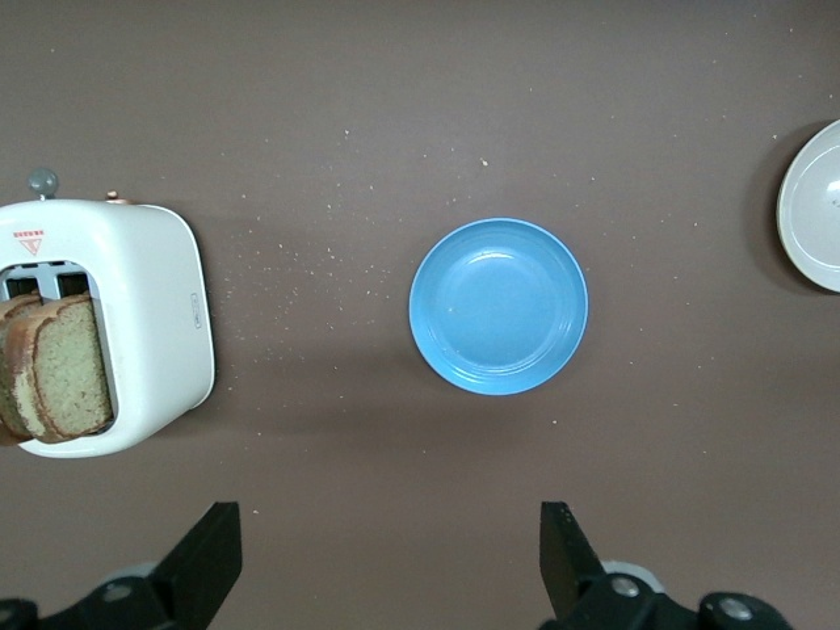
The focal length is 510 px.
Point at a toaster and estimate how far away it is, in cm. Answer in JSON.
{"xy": [129, 255], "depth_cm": 43.0}
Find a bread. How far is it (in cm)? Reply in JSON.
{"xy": [54, 353], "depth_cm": 37.6}
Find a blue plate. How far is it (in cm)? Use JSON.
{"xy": [496, 302], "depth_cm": 57.8}
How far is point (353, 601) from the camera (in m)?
0.643
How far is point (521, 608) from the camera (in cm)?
64.7
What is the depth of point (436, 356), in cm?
57.7
